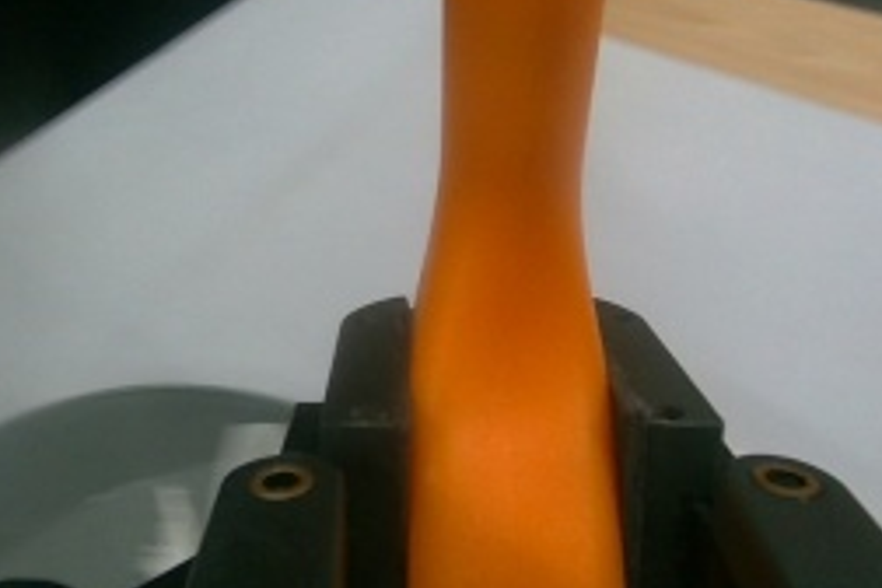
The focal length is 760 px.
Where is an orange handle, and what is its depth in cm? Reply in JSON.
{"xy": [516, 516], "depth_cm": 7.4}
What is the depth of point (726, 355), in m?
0.241
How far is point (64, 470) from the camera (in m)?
0.251
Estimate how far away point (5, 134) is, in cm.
42.4
